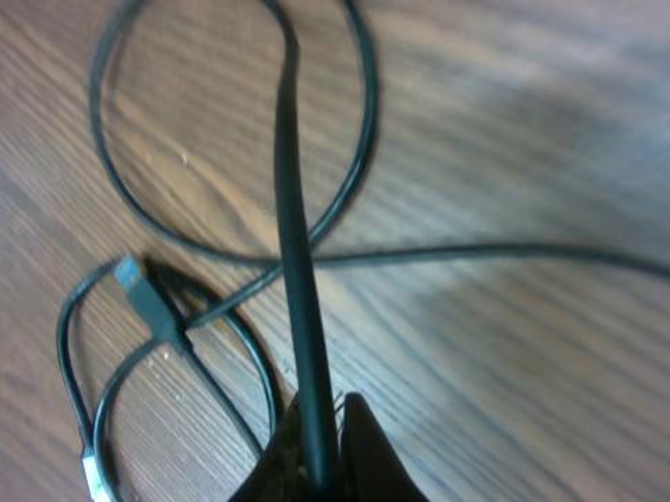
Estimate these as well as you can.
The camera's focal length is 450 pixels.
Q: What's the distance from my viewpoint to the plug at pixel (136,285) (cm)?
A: The depth is 19.7 centimetres.
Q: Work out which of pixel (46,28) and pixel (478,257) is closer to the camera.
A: The nearer one is pixel (478,257).
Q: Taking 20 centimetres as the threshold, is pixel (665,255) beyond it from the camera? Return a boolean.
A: false
